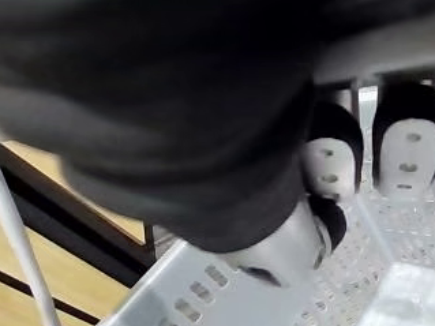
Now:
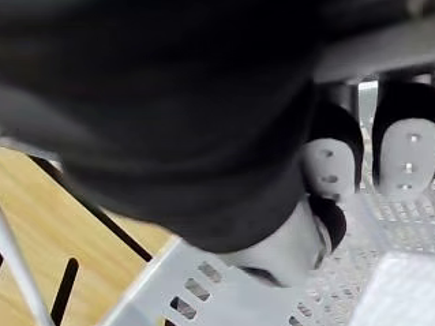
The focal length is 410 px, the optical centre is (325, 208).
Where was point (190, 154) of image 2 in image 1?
on the gripper
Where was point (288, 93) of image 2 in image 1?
on the gripper
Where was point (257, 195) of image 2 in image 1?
on the gripper
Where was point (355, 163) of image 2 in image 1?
on the gripper
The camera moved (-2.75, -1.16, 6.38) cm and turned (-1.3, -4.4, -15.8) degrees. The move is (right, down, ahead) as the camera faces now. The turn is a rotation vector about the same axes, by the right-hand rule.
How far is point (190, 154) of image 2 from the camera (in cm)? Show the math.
Match in image 1: it moves with the camera, so can't triangulate
Depth: about 6.3 cm
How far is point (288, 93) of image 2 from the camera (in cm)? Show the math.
Match in image 1: it moves with the camera, so can't triangulate
Depth: about 6.3 cm
